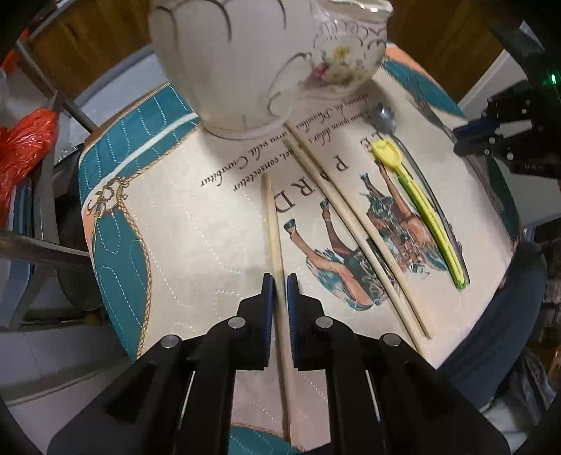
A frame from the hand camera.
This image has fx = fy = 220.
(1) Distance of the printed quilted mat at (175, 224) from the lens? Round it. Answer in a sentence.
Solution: Relative to the camera, the printed quilted mat at (175, 224) sits at a depth of 13cm.
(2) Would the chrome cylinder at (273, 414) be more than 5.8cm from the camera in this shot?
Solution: I don't see the chrome cylinder anywhere in the frame.
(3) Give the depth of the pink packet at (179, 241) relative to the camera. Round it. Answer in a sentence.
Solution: I can't spot any pink packet.
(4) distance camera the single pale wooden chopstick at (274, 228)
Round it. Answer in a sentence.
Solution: The estimated depth of the single pale wooden chopstick at (274, 228) from the camera is 14cm.
